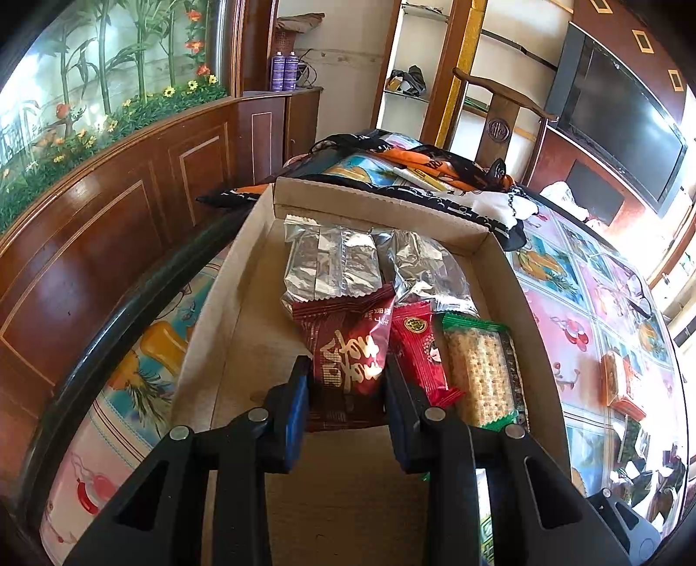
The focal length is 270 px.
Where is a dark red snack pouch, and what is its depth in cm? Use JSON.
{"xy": [344, 331], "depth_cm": 11.1}
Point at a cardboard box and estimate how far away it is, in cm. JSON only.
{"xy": [346, 506], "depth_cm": 10.2}
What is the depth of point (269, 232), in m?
0.208
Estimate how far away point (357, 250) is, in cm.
17.9
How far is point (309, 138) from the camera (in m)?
1.399
